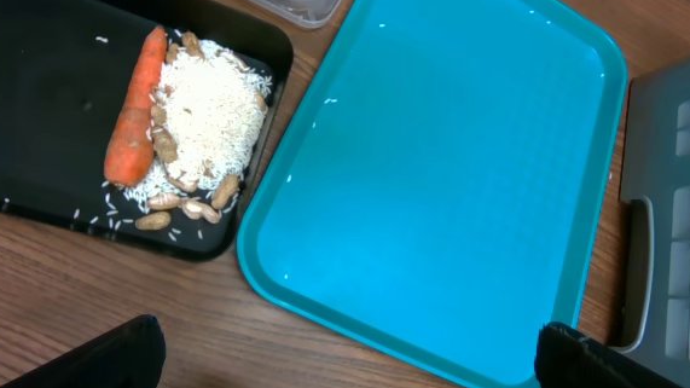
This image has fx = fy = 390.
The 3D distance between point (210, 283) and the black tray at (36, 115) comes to 170 millimeters.
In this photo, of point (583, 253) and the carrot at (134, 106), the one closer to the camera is the carrot at (134, 106).
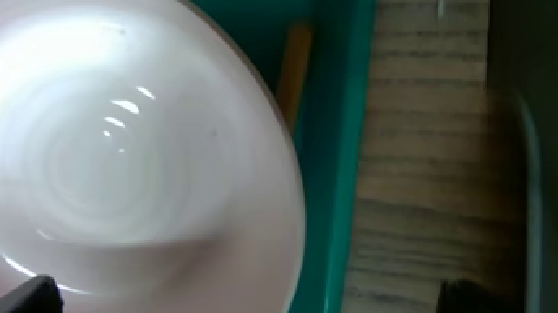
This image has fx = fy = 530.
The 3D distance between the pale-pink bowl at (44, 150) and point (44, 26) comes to 37 millimeters.
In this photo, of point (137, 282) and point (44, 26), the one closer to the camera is point (44, 26).
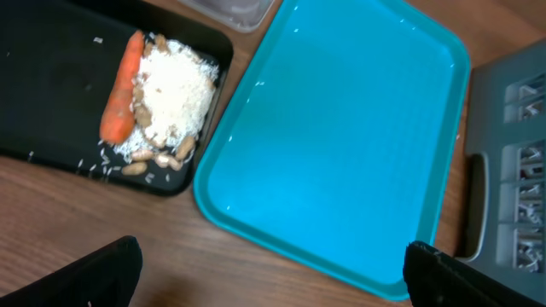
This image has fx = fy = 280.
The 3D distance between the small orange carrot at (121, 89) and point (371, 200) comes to 311 millimeters.
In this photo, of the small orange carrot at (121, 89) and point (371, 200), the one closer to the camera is the small orange carrot at (121, 89).
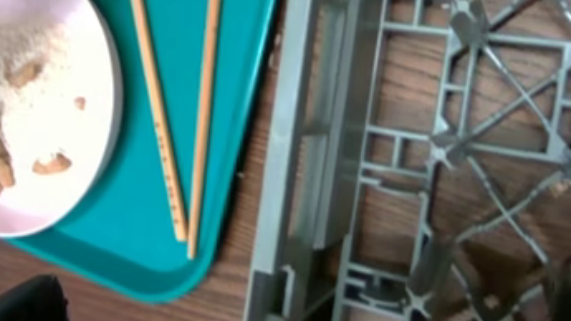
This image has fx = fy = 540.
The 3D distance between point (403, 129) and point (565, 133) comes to 74 millimeters.
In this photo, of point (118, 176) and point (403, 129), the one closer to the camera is point (403, 129).
